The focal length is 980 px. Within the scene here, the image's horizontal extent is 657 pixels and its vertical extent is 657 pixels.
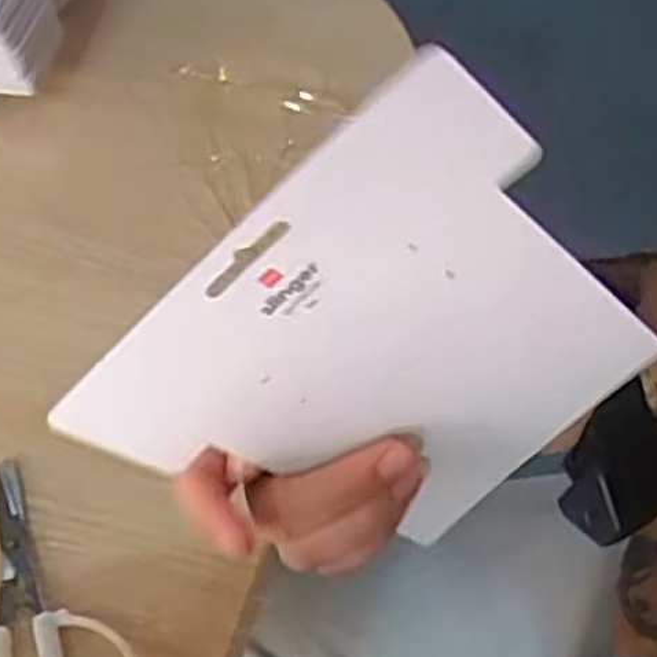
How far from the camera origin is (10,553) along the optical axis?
16.91 inches

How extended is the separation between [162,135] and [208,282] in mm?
306

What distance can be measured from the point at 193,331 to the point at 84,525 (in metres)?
0.174

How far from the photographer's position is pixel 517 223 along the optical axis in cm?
31.2

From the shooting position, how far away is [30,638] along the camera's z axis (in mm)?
408

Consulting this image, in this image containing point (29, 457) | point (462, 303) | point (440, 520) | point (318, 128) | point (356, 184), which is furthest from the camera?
point (318, 128)

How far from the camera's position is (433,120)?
26.8cm

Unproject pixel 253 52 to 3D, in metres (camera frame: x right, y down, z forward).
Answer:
(-0.047, -0.173, 0.618)

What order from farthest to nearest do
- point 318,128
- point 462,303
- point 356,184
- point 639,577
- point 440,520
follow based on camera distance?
1. point 318,128
2. point 639,577
3. point 440,520
4. point 462,303
5. point 356,184

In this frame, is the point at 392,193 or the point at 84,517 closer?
the point at 392,193

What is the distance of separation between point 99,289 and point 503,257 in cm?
26.6

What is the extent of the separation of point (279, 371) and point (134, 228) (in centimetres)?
24.4

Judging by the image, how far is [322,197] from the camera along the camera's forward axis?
0.911 feet

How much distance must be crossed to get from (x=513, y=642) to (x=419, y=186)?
1.237 feet

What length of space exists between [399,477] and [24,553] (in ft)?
0.583

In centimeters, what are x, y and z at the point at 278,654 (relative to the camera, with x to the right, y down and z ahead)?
(-3.1, 20.3, 61.5)

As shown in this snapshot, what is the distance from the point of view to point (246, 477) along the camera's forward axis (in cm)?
35.6

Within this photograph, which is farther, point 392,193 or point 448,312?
point 448,312

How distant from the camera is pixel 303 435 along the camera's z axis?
34.9cm

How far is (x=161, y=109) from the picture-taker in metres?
0.581

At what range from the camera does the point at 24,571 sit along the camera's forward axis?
1.390 ft

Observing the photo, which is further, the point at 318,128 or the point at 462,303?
the point at 318,128

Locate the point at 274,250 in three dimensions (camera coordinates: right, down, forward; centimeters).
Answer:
(-1.6, -2.3, 28.8)
